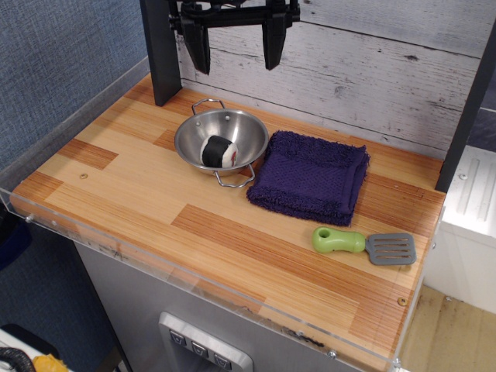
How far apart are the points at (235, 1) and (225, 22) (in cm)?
2.6
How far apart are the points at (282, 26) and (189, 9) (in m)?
0.071
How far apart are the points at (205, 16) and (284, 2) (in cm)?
6.0
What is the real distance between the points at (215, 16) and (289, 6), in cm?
5.7
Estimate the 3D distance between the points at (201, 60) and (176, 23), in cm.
3.4
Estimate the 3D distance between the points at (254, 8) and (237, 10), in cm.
1.3
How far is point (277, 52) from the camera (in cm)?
37.7
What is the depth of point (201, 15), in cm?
36.2
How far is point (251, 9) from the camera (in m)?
0.364
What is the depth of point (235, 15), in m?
0.361
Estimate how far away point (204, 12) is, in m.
0.364
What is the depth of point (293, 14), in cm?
36.2
